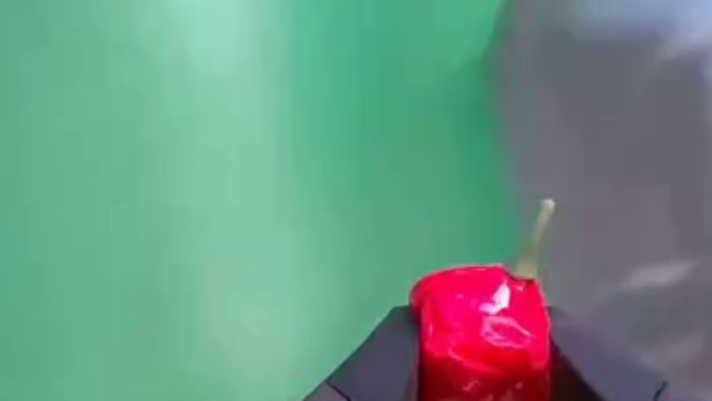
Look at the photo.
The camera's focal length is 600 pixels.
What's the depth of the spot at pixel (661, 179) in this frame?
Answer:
about 272 millimetres
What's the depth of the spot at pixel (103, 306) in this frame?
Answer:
about 242 millimetres
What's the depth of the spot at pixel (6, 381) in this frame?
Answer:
about 231 millimetres
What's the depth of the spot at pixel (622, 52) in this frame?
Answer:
about 292 millimetres
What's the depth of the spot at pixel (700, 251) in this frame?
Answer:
about 261 millimetres
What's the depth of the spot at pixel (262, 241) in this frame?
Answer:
about 253 millimetres
